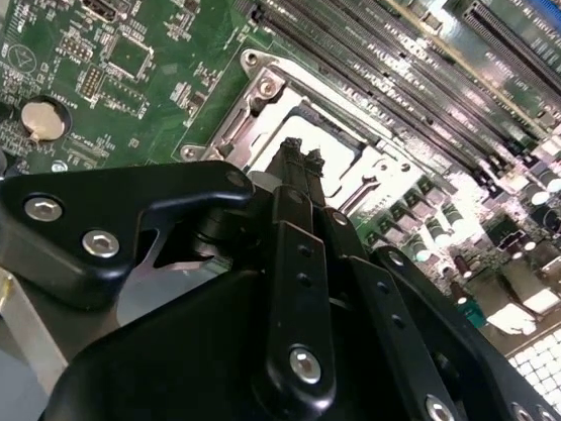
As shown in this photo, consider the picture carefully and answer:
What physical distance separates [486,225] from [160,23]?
0.198 meters

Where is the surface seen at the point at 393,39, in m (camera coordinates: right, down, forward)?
(0.047, -0.072, 0.168)

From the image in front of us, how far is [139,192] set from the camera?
8.9 cm

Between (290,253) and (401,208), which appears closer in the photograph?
(290,253)

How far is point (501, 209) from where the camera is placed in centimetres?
22.2

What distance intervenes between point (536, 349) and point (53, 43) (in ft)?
0.949

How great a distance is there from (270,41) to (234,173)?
0.082 m

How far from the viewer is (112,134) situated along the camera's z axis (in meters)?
0.193

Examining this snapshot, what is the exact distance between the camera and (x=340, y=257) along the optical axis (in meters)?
0.104

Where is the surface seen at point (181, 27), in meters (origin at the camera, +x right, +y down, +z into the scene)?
(-0.042, -0.078, 0.165)

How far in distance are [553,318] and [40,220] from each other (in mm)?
254

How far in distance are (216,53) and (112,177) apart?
0.342 ft

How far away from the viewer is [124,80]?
6.99 inches

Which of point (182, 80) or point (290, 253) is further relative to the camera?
point (182, 80)

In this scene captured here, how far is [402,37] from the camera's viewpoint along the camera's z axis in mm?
167

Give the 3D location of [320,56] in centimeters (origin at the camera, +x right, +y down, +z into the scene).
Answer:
(1.7, -6.7, 17.1)

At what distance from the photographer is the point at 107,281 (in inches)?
2.69

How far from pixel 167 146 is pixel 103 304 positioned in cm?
13.6

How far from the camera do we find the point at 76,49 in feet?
0.555

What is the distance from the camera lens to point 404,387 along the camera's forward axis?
6.8cm

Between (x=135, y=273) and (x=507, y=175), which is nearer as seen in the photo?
(x=135, y=273)

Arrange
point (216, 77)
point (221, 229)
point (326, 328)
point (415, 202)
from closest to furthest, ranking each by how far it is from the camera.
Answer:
1. point (326, 328)
2. point (221, 229)
3. point (216, 77)
4. point (415, 202)

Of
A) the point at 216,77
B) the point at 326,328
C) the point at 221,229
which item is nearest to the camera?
the point at 326,328
